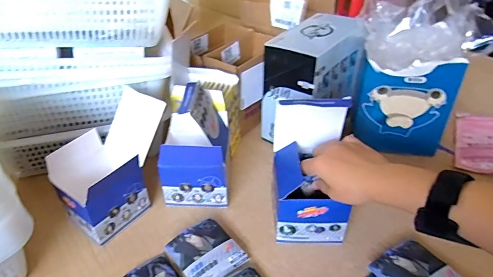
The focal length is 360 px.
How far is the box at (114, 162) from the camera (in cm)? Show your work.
Edges: (59, 198), (166, 104)
True size ≈ 21.7 cm
Apparent size = sqrt((166 - 59)^2 + (198 - 104)^2) = 142 px
Depth = focal length * true size / apparent size = 360 * 21.7 / 142 = 55.0 cm
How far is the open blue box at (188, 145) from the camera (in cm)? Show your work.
Edges: (195, 82), (194, 207)
True size ≈ 19.2 cm
Apparent size = sqrt((195 - 194)^2 + (207 - 82)^2) = 125 px
Depth = focal length * true size / apparent size = 360 * 19.2 / 125 = 55.3 cm
